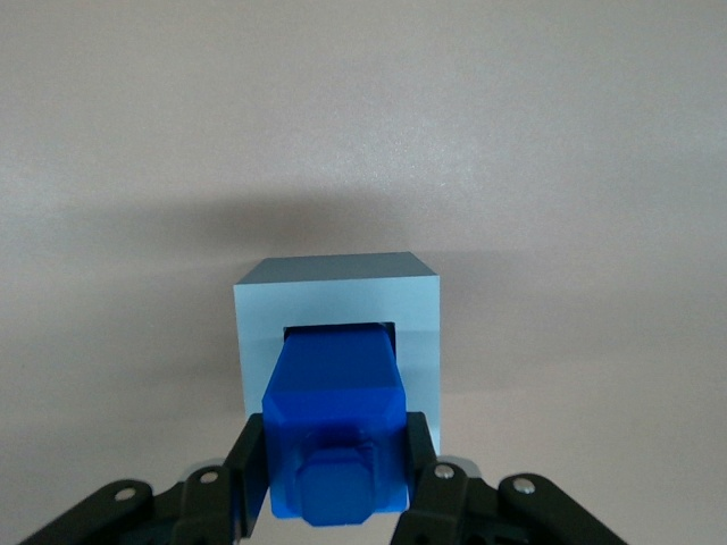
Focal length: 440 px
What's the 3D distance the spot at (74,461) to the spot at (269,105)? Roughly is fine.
about 26 cm
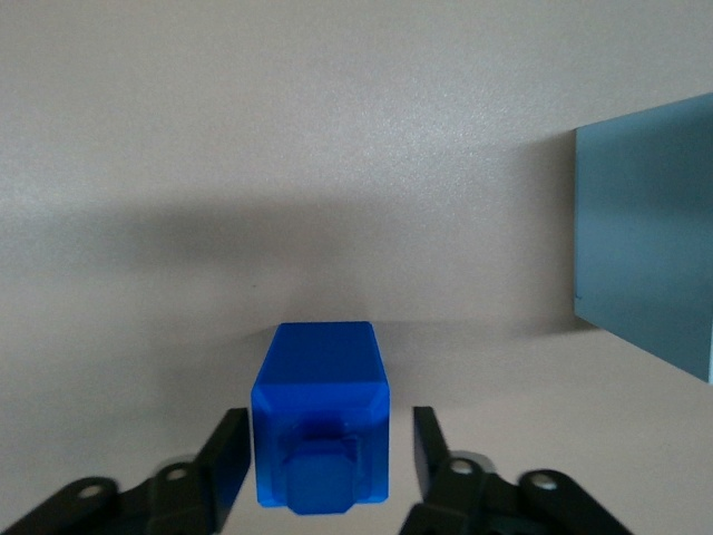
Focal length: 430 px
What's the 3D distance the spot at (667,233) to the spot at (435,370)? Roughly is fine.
about 12 cm
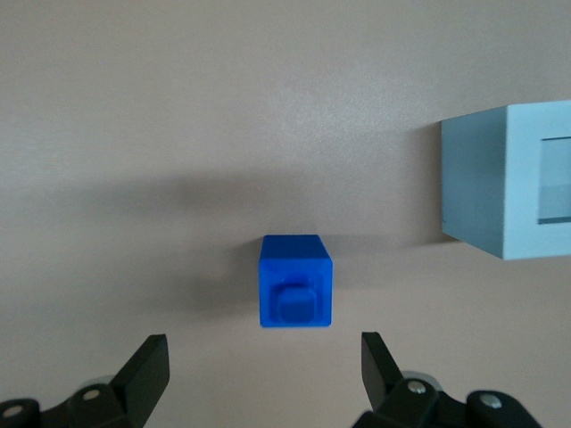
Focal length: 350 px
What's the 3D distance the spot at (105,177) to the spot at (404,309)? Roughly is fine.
about 27 cm
